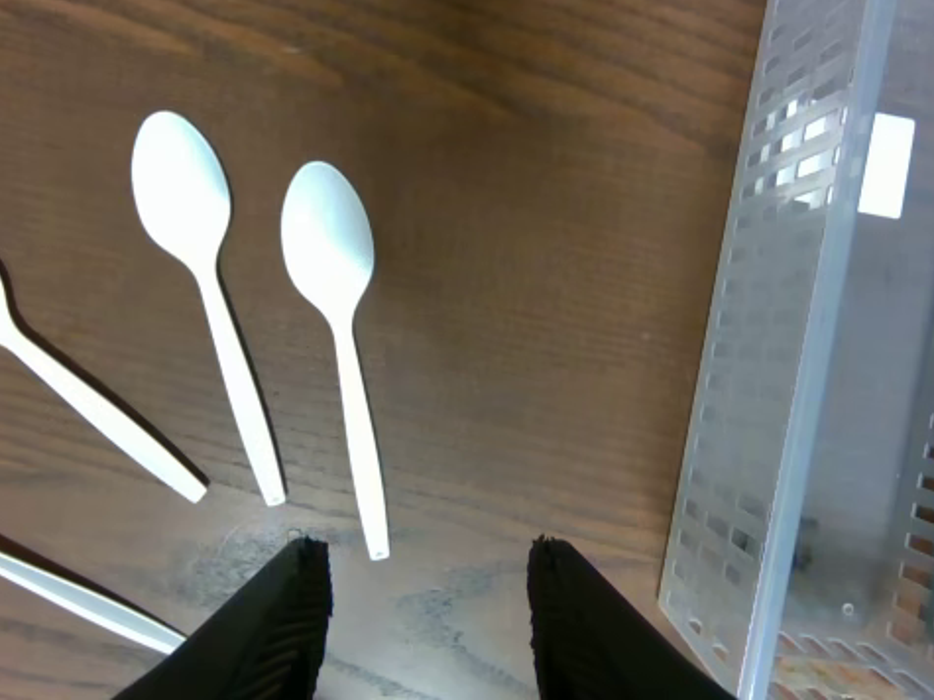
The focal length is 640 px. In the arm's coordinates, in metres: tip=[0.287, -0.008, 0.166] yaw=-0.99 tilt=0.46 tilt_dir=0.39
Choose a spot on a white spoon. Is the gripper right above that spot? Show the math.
White spoon: pixel (327, 238)
Spot straight below the gripper: (379, 422)
Offset right in the picture ≈ -0.023 m
Offset up in the picture ≈ 0.077 m
Picture right, in the arm's axes = (cos(yaw), sin(yaw)) = (cos(-0.99), sin(-0.99)) = (0.549, -0.836)
Picture up, in the arm's axes = (-sin(yaw), cos(yaw)) = (0.836, 0.549)
Move = offset right × picture right + offset up × picture up = -0.023 × (0.549, -0.836) + 0.077 × (0.836, 0.549) = (0.052, 0.062) m
Target = tip + move = (0.287, -0.008) + (0.052, 0.062) = (0.339, 0.054) m
Length of the move = √(0.052² + 0.062²) = 0.081 m
Lined up (within 0.02 m)? 0.081 ≥ 0.02, so no
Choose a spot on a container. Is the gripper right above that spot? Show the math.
Container: pixel (856, 573)
Spot straight below the gripper: (379, 422)
Offset right in the picture ≈ 0.220 m
Offset up in the picture ≈ -0.070 m
Picture right, in the arm's axes = (cos(yaw), sin(yaw)) = (cos(-0.99), sin(-0.99)) = (0.549, -0.836)
Picture up, in the arm's axes = (-sin(yaw), cos(yaw)) = (0.836, 0.549)
Move = offset right × picture right + offset up × picture up = 0.220 × (0.549, -0.836) + (-0.070) × (0.836, 0.549) = (0.062, -0.222) m
Target = tip + move = (0.287, -0.008) + (0.062, -0.222) = (0.349, -0.230) m
Length of the move = √(0.062² + (-0.222)²) = 0.230 m
Lined up (within 0.02 m)? 0.230 ≥ 0.02, so no
